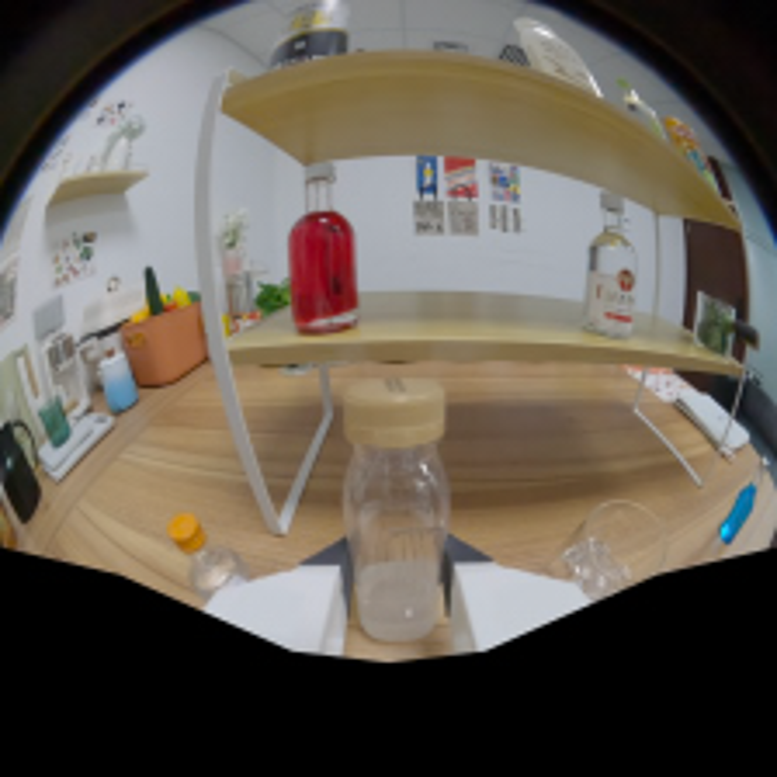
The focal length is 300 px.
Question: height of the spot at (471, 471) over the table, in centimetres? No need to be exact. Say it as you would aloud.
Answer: Zero centimetres.

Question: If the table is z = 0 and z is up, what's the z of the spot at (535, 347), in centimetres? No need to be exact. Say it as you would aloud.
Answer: Sixteen centimetres.

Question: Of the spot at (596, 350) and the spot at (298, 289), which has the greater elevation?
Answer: The spot at (298, 289).

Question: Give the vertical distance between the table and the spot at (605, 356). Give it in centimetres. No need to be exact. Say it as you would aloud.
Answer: Sixteen centimetres.

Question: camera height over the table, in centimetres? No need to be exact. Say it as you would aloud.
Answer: Twenty centimetres.

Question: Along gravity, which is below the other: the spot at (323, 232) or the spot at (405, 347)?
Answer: The spot at (405, 347).

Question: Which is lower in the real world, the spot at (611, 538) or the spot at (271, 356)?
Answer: The spot at (611, 538).

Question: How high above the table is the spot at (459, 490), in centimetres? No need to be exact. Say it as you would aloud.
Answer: Zero centimetres.

